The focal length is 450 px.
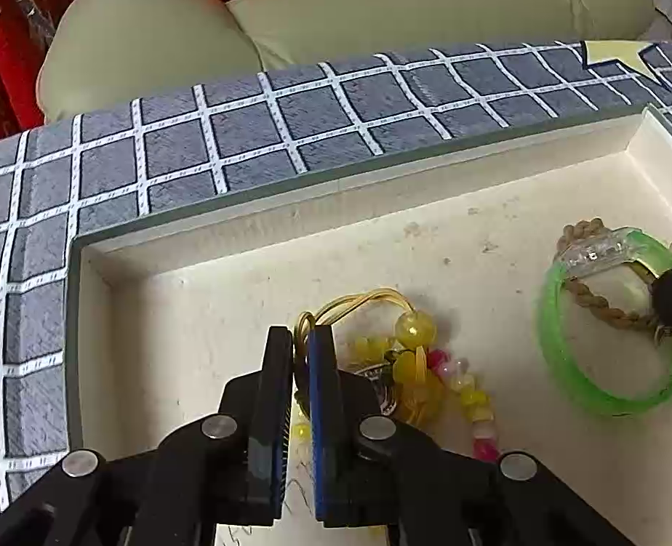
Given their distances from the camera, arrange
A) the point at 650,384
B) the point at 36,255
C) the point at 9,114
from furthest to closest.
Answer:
1. the point at 9,114
2. the point at 36,255
3. the point at 650,384

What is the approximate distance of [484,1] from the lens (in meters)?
0.495

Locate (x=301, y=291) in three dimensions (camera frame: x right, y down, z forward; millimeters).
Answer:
(-13, 7, 171)

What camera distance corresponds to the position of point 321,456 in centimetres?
7.5

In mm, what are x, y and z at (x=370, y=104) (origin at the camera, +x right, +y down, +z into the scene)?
(20, -95, 240)

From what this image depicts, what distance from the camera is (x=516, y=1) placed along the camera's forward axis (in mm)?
501

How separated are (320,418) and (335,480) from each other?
1.6 centimetres

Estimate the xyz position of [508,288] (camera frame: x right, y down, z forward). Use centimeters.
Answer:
(6.9, 0.7, 17.1)

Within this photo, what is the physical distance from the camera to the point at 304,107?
23.9 centimetres

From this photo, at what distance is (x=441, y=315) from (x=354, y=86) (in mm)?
151

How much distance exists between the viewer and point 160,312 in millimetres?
165

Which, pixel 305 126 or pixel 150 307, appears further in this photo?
pixel 305 126

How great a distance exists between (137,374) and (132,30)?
43.0cm

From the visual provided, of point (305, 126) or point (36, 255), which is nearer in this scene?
point (36, 255)

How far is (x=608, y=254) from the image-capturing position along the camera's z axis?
0.159 m

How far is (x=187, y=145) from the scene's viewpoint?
0.224m

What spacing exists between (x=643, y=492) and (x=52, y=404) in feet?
0.745

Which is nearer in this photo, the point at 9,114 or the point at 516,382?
the point at 516,382

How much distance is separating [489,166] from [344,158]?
7.1 centimetres

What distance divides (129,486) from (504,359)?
0.431 ft

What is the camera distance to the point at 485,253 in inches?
7.06

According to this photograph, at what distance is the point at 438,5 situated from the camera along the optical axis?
48.6 cm

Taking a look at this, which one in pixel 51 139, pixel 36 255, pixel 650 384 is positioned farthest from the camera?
pixel 51 139
